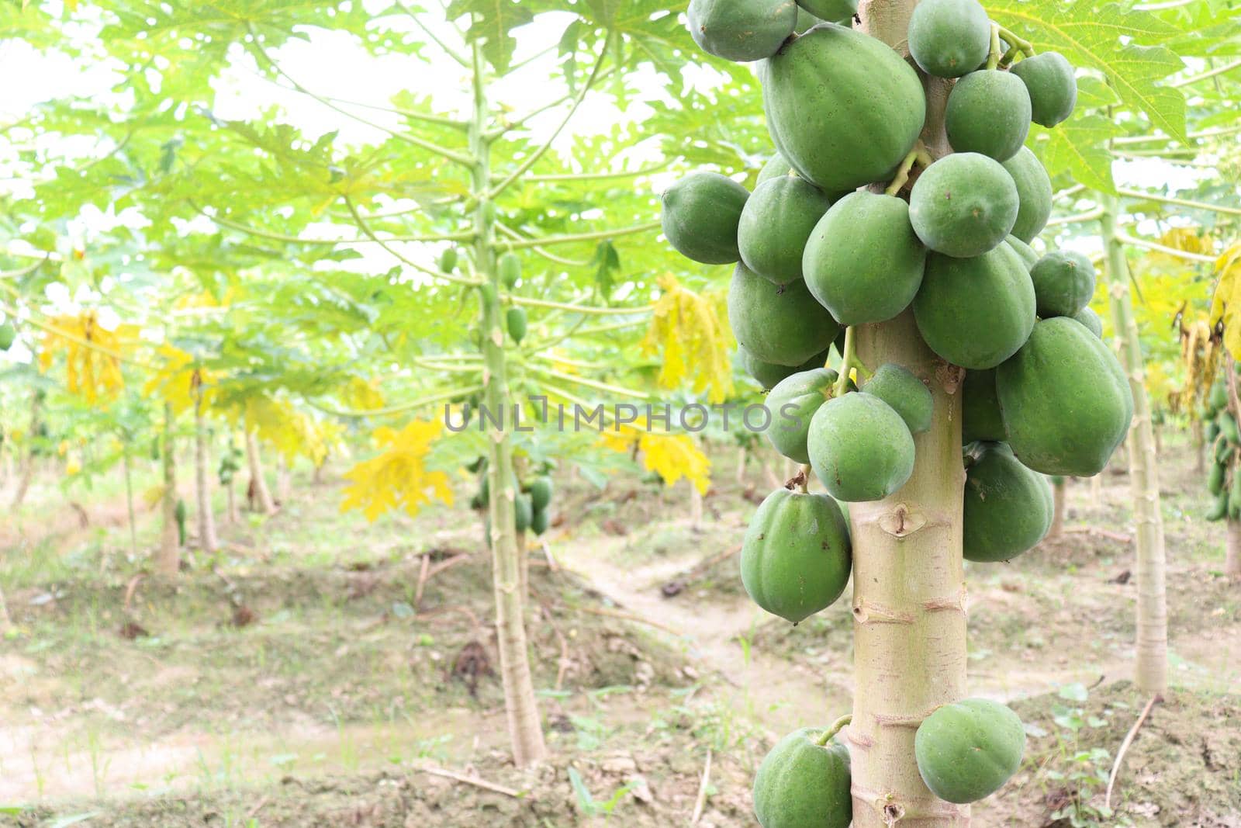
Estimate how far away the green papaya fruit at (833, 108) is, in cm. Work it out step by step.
Edge pixels: (843, 26), (843, 192)
Physical size ~ 15.5 cm
Size in the image = 192 - 26 = 166 px
Focal length ~ 880 px
Distance from the camera = focal length * physical size / size in the image = 880 * 15.5 / 166 = 82.2 cm
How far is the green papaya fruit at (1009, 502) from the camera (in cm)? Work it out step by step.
Edge pixels: (999, 442), (999, 562)
Physical size ~ 13.2 cm
Size in the image = 562 - 442 = 120 px
Distance from the camera = focal length * physical size / size in the image = 880 * 13.2 / 120 = 96.8 cm
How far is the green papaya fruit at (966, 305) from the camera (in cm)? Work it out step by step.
Edge pixels: (986, 252), (986, 370)
Physical size ~ 11.1 cm
Size in the image = 370 - 252 = 118 px
Distance from the camera = focal length * physical size / size in the image = 880 * 11.1 / 118 = 82.8 cm
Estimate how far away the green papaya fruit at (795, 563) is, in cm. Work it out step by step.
Edge pixels: (795, 491), (795, 623)
Physical size ~ 13.7 cm
Size in the image = 623 - 491 = 132 px
Distance from the camera = focal length * physical size / size in the image = 880 * 13.7 / 132 = 91.3 cm
